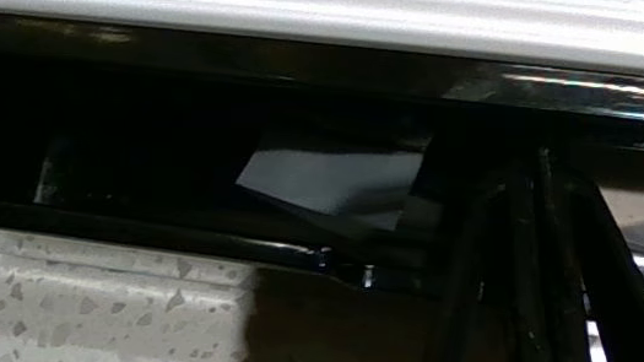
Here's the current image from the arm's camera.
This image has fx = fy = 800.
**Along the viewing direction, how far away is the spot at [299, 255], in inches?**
I'd estimate 4.7 in.

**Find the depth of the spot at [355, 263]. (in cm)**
Looks like 12.3 cm.

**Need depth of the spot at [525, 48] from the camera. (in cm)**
Approximately 10.9 cm.

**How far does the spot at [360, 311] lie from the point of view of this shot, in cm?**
Maybe 17.2 cm.

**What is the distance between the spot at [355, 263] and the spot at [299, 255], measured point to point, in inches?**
About 0.3 in apart.

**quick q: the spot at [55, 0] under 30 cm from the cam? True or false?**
True

